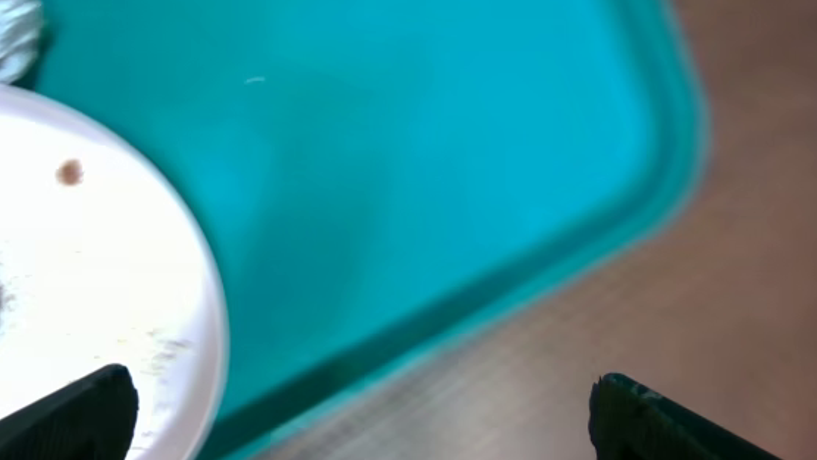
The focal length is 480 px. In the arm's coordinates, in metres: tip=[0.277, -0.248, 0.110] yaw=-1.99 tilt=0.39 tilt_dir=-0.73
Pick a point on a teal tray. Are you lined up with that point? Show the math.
Teal tray: at (415, 121)
Where the gripper would land: (330, 279)
Error right in the image: about 0.036 m
Error up in the image: about 0.069 m
Image right, in the arm's axes = (cos(yaw), sin(yaw)) = (cos(-1.99), sin(-1.99)) = (-0.407, -0.913)
Image up, in the arm's axes = (-sin(yaw), cos(yaw)) = (0.913, -0.407)
Move = error right * image right + error up * image up = 0.036 * (-0.407, -0.913) + 0.069 * (0.913, -0.407) = (0.048, -0.061) m
Target = tip + move = (0.277, -0.248) + (0.048, -0.061) = (0.325, -0.309) m
Distance to move = sqrt(0.048^2 + (-0.061)^2) = 0.078 m
Lined up (within 0.02 m)? 0.078 >= 0.02, so no
